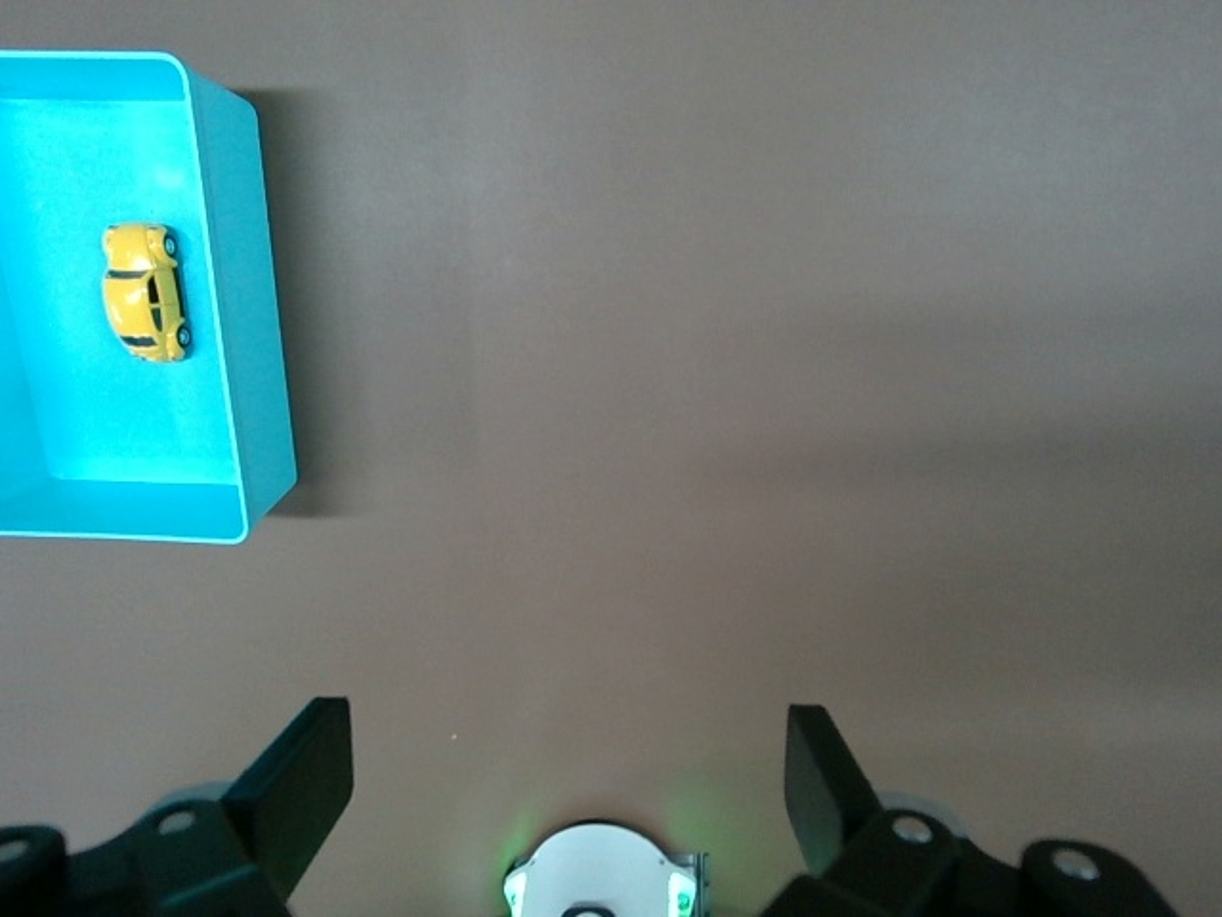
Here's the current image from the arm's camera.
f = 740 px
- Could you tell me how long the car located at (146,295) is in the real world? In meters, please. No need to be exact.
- Probably 0.10 meters.
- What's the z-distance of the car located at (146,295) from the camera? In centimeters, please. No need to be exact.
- About 55 centimeters from the camera.
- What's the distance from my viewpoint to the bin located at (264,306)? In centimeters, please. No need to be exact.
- The bin located at (264,306) sits about 56 centimeters away.
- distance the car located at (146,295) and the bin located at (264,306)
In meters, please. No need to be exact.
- Around 0.09 meters.
